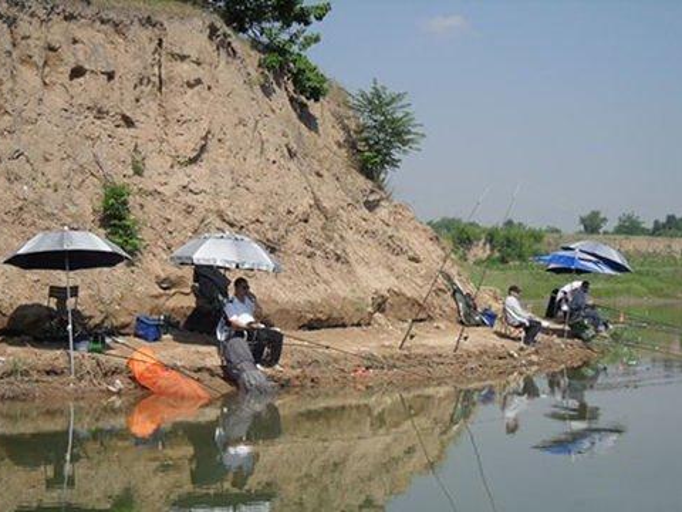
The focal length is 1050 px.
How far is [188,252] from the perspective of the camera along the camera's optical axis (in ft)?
52.4

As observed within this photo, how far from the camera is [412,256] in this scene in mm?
23829

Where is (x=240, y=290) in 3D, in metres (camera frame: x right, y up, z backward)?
(-1.51, -0.52, -15.79)

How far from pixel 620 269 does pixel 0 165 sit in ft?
43.5

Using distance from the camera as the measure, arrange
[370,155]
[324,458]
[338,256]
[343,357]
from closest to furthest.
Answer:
[324,458]
[343,357]
[338,256]
[370,155]

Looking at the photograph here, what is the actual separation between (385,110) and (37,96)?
9251 mm

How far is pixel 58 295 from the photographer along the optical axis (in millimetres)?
15131

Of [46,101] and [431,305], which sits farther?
[431,305]

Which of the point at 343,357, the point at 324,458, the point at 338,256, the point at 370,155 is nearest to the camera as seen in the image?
the point at 324,458

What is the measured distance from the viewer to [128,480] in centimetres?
1048

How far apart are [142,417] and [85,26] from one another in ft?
29.0

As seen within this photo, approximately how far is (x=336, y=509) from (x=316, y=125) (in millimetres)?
16025

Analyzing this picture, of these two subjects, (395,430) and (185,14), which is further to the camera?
(185,14)

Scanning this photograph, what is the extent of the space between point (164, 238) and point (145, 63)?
12.4 feet

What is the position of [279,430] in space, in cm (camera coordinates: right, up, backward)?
(-78, -219, -1317)

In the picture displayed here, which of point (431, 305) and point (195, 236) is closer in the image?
point (195, 236)

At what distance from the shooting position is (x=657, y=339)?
90.5 ft

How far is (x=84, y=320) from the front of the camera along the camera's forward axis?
52.8 ft

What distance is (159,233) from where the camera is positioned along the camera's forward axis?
59.6ft

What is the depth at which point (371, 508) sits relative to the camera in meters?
9.82

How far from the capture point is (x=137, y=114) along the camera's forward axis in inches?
763

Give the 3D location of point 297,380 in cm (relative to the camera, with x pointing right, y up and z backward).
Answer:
(-67, -193, -1621)

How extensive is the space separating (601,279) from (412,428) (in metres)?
41.3
